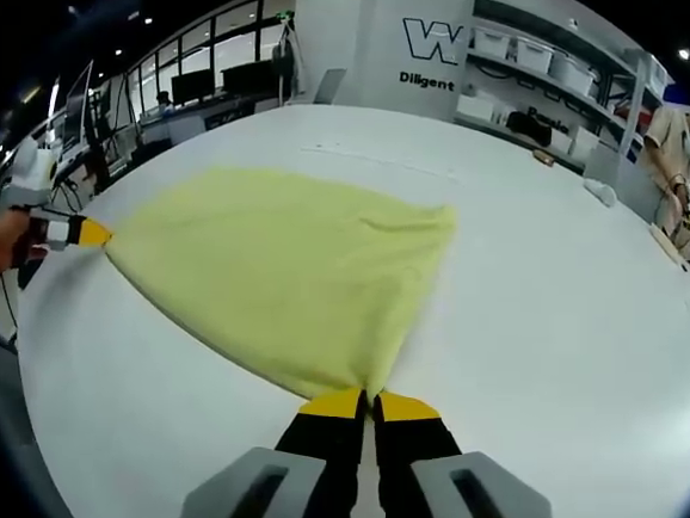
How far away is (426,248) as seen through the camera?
0.20 m

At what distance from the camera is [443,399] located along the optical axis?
0.11m

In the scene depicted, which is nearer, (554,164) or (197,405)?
(197,405)

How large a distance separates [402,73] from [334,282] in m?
2.60

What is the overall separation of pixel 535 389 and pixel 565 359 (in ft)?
0.15

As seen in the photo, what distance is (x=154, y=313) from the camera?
150mm

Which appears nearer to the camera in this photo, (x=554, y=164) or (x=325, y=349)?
(x=325, y=349)

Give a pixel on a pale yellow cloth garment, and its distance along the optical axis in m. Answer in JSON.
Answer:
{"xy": [279, 270], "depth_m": 0.173}

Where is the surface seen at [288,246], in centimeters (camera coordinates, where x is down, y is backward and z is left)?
(-1.0, -19.3, 4.4)

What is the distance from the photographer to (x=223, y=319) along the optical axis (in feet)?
0.46

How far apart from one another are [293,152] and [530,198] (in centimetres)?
40.7

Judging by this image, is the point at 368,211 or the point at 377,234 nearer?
the point at 377,234

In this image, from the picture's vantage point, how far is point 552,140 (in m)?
1.28

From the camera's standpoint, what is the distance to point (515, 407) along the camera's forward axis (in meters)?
0.10

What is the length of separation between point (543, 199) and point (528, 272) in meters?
0.26

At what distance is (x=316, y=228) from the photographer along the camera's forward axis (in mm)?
210

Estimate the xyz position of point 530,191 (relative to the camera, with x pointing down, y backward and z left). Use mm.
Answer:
(-128, -350, -327)

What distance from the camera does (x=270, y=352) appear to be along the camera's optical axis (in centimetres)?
12.6
